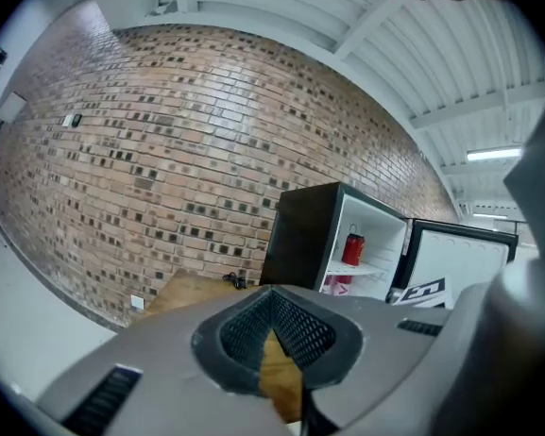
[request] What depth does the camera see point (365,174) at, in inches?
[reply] 39.1 in
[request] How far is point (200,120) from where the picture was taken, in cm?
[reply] 63.1 cm
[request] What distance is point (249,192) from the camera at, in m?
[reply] 0.754 m
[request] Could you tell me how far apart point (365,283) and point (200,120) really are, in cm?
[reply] 114.5 cm
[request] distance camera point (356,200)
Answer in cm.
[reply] 32.1 cm
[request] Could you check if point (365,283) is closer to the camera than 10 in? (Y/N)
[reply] N
